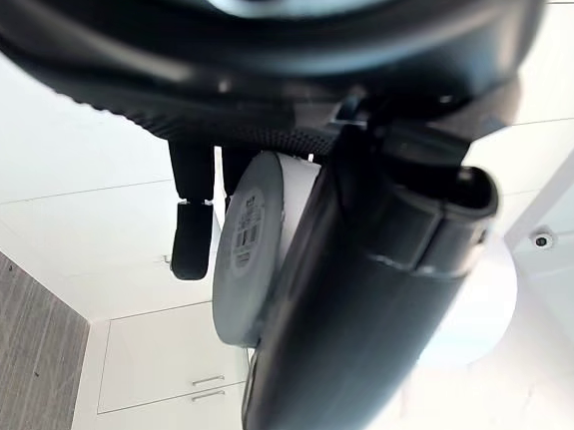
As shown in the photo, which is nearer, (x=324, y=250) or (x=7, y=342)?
(x=324, y=250)

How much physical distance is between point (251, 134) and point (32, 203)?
1.164m

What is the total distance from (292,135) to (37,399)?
1.540m

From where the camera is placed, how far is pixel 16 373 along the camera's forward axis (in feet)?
3.405

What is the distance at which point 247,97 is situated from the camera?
5.3cm

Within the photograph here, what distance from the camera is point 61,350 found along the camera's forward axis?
1280mm

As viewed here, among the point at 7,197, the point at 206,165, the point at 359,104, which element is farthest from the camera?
the point at 7,197

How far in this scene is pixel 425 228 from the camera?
5.3 centimetres

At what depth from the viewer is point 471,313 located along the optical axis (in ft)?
0.337

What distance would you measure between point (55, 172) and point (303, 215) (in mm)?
1077

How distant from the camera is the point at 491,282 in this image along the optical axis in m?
0.102

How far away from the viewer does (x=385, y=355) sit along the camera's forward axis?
6.6 centimetres

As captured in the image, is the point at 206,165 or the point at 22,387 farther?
the point at 22,387

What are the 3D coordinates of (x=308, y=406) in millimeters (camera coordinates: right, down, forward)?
(6, 49, 75)

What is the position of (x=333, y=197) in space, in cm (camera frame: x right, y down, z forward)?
(0.9, -0.4, 6.0)

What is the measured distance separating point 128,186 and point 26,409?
88.3 cm

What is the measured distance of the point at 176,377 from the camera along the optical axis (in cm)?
139.2

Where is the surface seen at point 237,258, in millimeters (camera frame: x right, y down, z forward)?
(-17, 15, 101)

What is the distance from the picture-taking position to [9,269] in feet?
3.649

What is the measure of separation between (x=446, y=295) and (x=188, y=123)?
7.6cm

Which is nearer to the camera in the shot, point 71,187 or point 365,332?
point 365,332

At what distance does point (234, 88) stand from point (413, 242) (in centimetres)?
4.1

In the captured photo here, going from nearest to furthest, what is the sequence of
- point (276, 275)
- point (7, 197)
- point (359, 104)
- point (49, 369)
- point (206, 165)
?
point (359, 104) < point (276, 275) < point (206, 165) < point (7, 197) < point (49, 369)
